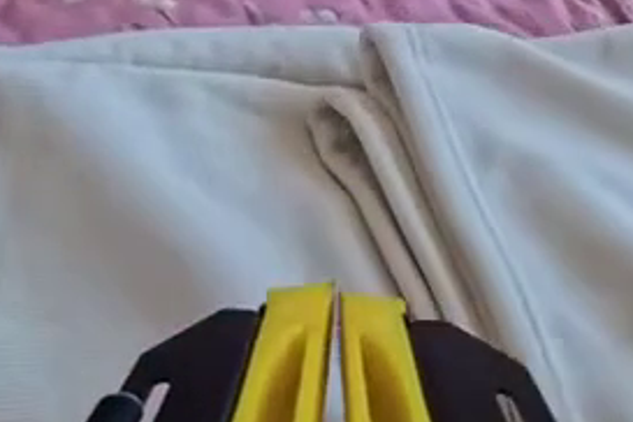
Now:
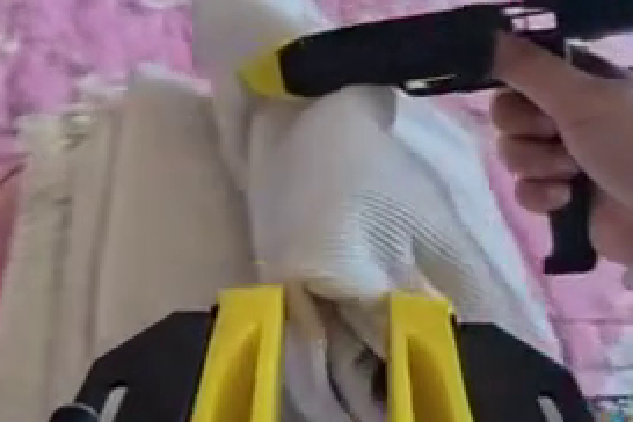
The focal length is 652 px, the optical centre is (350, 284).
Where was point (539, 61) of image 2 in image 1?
moved
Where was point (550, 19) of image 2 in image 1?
moved
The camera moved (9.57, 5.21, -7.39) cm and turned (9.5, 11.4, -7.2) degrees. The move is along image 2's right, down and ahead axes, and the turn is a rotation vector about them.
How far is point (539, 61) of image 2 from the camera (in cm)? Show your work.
In image 1: it moved, so can't triangulate
Depth ≈ 22.0 cm
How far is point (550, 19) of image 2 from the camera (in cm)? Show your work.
In image 1: it moved, so can't triangulate
Depth ≈ 21.5 cm
